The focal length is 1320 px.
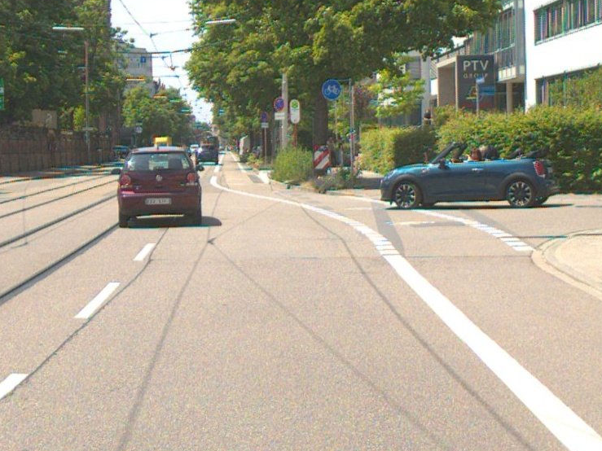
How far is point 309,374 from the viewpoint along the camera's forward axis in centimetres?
927

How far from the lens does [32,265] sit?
58.2ft

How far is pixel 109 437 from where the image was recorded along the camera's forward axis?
715cm

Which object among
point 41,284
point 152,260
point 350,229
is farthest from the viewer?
point 350,229

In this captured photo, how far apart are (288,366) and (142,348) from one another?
1303 millimetres

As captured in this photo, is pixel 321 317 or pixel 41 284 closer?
pixel 321 317

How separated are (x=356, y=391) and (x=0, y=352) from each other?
3.06 m

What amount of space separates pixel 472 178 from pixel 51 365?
19.8 metres

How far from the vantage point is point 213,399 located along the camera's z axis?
827 centimetres

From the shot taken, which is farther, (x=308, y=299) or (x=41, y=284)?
(x=41, y=284)

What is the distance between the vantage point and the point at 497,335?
1137 centimetres

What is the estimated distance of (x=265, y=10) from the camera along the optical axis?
4297 cm

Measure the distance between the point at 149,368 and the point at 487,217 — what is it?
54.7 ft

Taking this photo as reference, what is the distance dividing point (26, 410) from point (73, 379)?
950 mm

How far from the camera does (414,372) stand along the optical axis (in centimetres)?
944

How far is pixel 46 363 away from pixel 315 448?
128 inches

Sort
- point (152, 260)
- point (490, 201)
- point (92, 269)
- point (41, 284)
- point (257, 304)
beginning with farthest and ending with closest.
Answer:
point (490, 201)
point (152, 260)
point (92, 269)
point (41, 284)
point (257, 304)

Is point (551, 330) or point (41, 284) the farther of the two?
point (41, 284)

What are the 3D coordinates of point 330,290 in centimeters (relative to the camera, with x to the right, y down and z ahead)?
(32, 68, 1460)

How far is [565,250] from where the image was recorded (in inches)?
745

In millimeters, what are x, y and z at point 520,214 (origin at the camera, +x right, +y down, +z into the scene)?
(4353, -225, 26483)

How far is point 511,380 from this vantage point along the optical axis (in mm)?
9184

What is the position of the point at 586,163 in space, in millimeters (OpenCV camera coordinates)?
(7051, -1486, 32868)
